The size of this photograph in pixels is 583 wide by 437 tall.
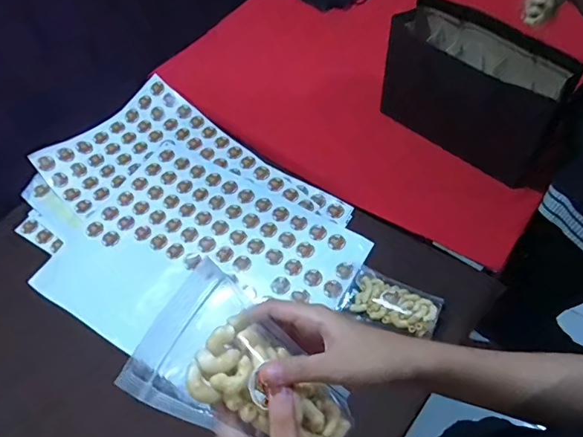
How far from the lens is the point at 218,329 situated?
327 millimetres

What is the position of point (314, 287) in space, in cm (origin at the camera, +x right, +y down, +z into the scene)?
(3.9, 11.6, 75.8)

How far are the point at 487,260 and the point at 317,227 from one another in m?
0.47

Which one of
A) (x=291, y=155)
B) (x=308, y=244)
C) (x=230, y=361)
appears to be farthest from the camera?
(x=291, y=155)

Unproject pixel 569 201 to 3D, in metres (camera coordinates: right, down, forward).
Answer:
(0.463, -0.029, 0.734)

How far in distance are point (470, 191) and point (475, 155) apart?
139 millimetres

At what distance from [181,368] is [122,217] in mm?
608

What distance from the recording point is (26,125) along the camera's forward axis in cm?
89.5

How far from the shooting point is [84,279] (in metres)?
0.80

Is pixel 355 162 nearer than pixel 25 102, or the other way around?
pixel 25 102

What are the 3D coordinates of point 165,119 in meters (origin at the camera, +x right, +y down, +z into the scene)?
(-0.257, -0.204, 0.981)

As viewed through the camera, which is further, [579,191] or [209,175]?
[209,175]

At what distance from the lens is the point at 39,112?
90.5 cm

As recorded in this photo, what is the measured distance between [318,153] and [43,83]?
2.076ft

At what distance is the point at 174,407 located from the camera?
299 mm

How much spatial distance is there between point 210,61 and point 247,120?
17.6 centimetres

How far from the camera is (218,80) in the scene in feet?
4.19

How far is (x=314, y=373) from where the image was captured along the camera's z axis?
0.31 m

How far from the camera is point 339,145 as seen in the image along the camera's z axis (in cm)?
117.4

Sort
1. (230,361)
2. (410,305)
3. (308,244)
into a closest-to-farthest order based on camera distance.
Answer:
(230,361)
(410,305)
(308,244)

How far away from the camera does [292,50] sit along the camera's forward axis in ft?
3.81

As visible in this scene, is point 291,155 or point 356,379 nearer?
point 356,379

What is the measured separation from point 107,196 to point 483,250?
81.5cm
